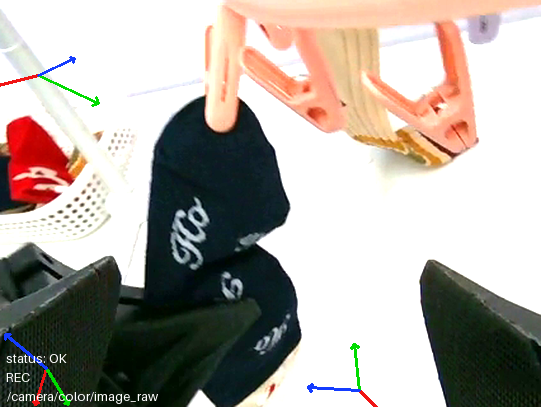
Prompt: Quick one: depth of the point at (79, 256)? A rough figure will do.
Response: about 63 centimeters

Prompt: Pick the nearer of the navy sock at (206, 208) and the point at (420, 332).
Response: the navy sock at (206, 208)

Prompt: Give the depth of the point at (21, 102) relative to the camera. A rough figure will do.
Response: about 76 centimeters

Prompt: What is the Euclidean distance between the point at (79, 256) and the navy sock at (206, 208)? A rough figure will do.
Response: about 44 centimeters

